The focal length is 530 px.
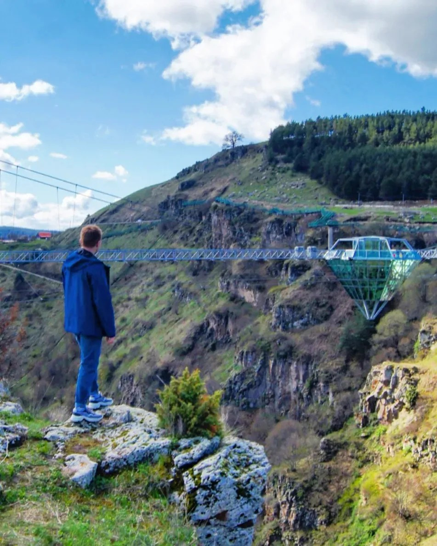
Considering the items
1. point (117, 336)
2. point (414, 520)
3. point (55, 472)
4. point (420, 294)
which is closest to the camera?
point (55, 472)

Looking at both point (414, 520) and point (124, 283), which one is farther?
point (124, 283)

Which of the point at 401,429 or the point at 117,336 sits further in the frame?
the point at 117,336

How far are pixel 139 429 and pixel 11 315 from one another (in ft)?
63.3

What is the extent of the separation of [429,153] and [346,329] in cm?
2503

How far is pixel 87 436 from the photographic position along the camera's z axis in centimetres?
440

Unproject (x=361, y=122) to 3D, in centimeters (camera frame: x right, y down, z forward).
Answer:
(1815, -1903, 6750)

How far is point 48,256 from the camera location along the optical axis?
48.6m

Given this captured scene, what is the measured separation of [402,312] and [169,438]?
2688 centimetres

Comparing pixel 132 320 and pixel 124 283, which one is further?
pixel 124 283

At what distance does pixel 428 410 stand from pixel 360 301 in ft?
45.7

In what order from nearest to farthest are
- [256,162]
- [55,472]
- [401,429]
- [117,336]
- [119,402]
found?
[55,472] → [401,429] → [119,402] → [117,336] → [256,162]

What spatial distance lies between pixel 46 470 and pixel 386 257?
27966 mm

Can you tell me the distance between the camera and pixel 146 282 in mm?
60188

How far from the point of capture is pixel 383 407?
22.1 meters

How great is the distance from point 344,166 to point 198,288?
741 inches

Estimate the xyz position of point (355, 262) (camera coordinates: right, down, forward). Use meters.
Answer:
(8.28, -0.61, 32.12)

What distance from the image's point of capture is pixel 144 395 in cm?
3975

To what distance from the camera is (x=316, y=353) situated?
32594 millimetres

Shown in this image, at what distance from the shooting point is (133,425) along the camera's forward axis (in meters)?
4.55

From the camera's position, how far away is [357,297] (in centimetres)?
3291

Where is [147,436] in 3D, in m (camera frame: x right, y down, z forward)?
(-0.57, 1.32, 4.29)

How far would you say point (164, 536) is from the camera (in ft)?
10.8
